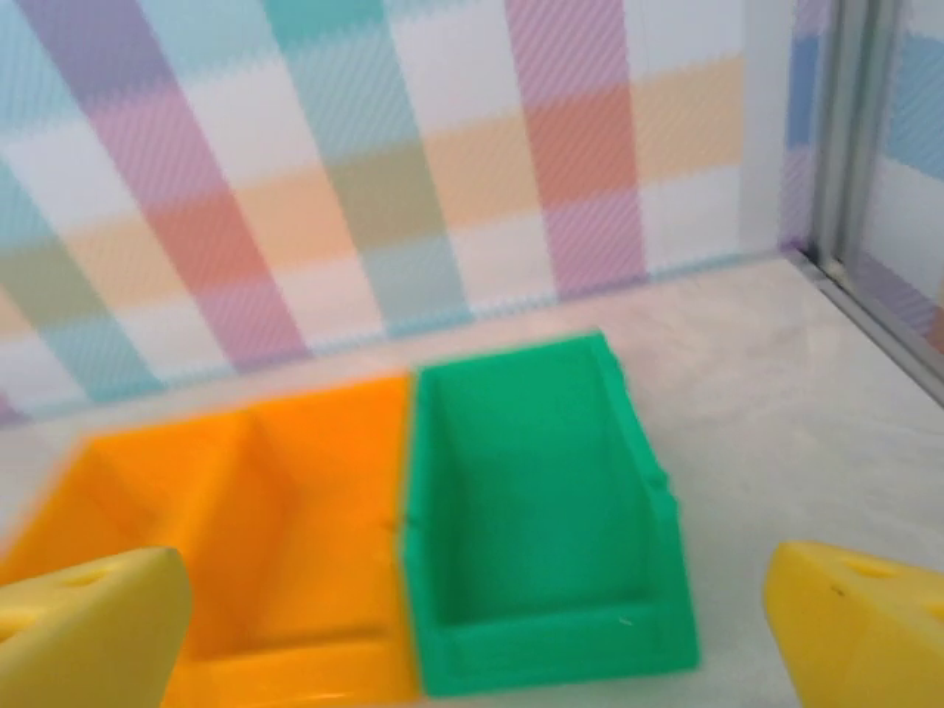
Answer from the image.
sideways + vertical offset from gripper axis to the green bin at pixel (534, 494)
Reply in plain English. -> In the gripper frame, pointing the fingers straight at the green bin at pixel (534, 494) calls for a shift of 41 millimeters right and 165 millimeters down.
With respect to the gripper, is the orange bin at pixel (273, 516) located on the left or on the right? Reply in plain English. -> Relative to the gripper, the orange bin at pixel (273, 516) is on the left.
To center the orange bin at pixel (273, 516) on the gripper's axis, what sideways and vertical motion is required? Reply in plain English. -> The sideways and vertical offset from the gripper's axis to the orange bin at pixel (273, 516) is 126 millimeters left and 184 millimeters down.
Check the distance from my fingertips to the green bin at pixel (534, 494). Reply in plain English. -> The gap between the jaw tips and the green bin at pixel (534, 494) is about 277 millimeters.
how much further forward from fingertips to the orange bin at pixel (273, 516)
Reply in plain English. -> Only counting the approach direction, the orange bin at pixel (273, 516) is forward of the fingertip plane by 219 millimeters.
